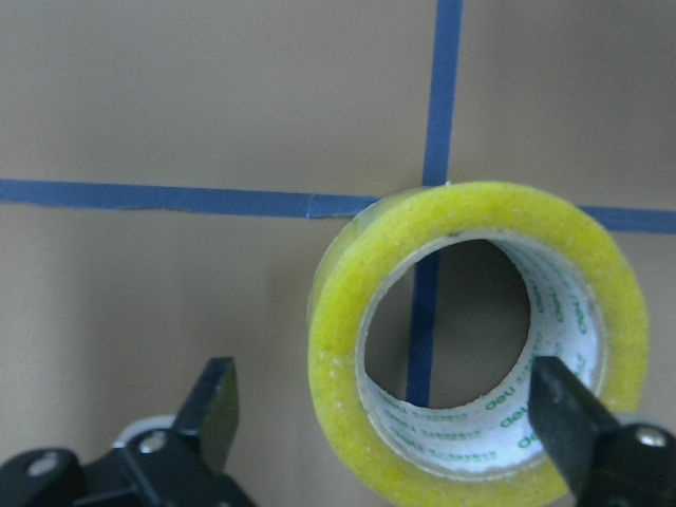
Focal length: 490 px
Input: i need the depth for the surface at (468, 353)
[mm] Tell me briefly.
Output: The depth of the surface at (468, 353) is 208 mm.
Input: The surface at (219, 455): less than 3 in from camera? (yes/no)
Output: No.
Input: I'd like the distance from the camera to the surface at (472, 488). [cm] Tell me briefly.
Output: Seen from the camera, the surface at (472, 488) lies at a depth of 16.2 cm.
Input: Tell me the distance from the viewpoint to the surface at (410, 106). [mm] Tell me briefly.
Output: From where the picture was taken, the surface at (410, 106) is about 194 mm away.
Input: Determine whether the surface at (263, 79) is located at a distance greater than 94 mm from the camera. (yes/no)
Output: Yes.
